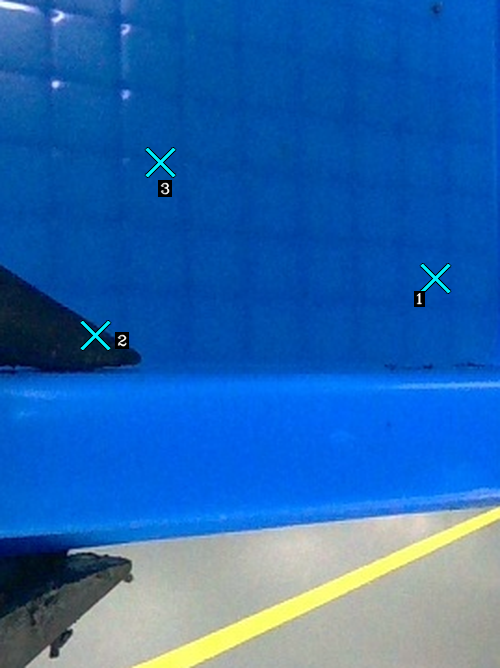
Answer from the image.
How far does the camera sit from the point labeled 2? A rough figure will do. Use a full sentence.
From the lens, the point labeled 2 is about 9 centimeters away.
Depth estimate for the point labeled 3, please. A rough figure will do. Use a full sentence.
As far as I can tell, the point labeled 3 is 24 centimeters from the camera.
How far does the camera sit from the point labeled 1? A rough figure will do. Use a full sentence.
From the viewpoint of this photo, the point labeled 1 is 28 centimeters away.
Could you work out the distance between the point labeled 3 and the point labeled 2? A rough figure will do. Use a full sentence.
A straight line from the point labeled 3 to the point labeled 2 would be 17 centimeters long.
